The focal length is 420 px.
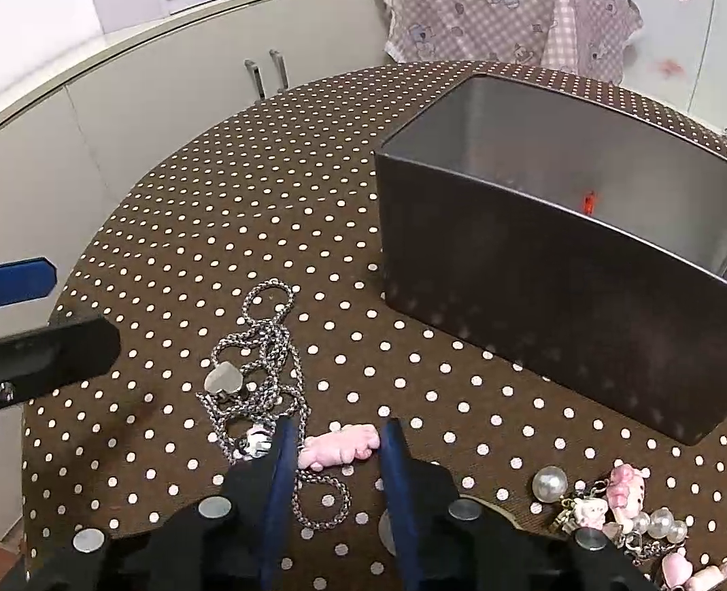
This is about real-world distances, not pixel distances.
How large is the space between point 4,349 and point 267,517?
0.258 feet

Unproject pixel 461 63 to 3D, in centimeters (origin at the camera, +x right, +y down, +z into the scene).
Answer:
(10.0, -23.2, 36.7)

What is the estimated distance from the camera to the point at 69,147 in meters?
0.510

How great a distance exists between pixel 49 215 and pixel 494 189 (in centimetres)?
68.6

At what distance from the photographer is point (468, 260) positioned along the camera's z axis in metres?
0.126

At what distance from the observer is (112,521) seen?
110 millimetres

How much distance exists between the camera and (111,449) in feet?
0.424

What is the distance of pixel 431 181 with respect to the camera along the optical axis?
0.114 meters

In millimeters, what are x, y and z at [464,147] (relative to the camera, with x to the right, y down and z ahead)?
(48, -70, 186)

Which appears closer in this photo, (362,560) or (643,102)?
(362,560)

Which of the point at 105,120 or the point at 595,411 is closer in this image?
the point at 595,411

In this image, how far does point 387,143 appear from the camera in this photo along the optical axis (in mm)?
125

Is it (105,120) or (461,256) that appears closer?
(461,256)

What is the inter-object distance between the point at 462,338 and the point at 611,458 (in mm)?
71

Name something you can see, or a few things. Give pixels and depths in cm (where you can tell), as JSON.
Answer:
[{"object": "dark open box", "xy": [576, 326], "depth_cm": 11.6}, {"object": "small pink charm", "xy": [338, 449], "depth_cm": 11.9}, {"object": "brown dotted tablecloth", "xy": [175, 210], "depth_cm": 22.8}, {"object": "silver chain necklace", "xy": [263, 353]}, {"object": "heart pendant", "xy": [224, 378], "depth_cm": 13.7}]

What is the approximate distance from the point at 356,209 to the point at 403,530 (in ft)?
0.538

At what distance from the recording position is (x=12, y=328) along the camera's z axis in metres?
0.550

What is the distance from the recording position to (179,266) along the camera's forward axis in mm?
193
